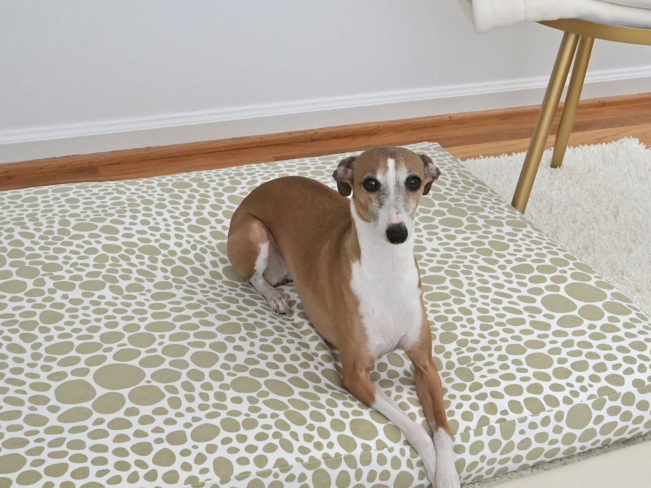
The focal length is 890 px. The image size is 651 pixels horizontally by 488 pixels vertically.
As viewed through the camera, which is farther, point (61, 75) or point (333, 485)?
point (61, 75)

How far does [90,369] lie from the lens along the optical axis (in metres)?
1.65

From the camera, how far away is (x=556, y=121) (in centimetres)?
332

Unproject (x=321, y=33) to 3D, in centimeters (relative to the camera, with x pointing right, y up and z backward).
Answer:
(-1, 70, -299)

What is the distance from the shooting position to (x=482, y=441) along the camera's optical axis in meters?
1.58

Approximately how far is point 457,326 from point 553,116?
87cm

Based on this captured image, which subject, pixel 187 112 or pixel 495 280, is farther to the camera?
pixel 187 112

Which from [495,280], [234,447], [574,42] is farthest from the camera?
[574,42]

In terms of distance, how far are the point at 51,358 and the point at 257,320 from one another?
412mm

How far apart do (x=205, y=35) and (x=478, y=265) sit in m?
1.33

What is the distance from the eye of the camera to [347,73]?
10.2ft

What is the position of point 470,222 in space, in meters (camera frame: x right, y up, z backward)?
(0.36, 0.05, -2.18)

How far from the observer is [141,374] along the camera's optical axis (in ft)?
5.38

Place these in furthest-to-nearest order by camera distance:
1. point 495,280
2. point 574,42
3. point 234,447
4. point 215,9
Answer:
1. point 215,9
2. point 574,42
3. point 495,280
4. point 234,447

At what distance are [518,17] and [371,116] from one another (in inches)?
44.6

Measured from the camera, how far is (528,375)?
1.68 meters

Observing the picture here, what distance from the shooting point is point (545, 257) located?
2.03 m

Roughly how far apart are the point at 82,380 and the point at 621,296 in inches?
44.5

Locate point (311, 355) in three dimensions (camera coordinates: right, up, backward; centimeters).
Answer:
(-3, -22, -175)

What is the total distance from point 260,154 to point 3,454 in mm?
1755

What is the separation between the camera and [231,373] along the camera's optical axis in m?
1.66

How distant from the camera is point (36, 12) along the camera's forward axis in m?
2.64

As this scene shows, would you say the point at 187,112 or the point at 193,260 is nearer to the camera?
the point at 193,260
